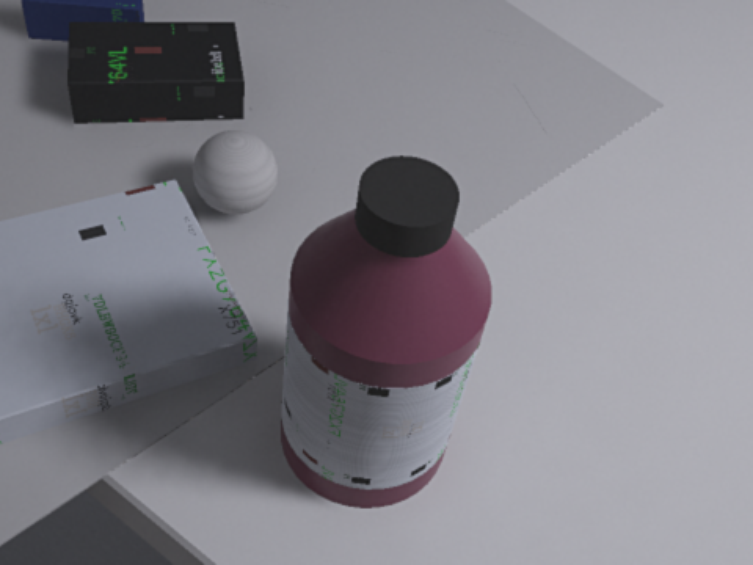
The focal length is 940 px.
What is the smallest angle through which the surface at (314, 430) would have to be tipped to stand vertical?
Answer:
approximately 0°
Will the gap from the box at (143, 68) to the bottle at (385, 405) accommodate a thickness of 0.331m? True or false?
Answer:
false
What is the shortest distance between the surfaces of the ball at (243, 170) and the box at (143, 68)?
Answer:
approximately 0.040m
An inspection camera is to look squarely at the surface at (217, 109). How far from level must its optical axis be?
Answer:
approximately 0°
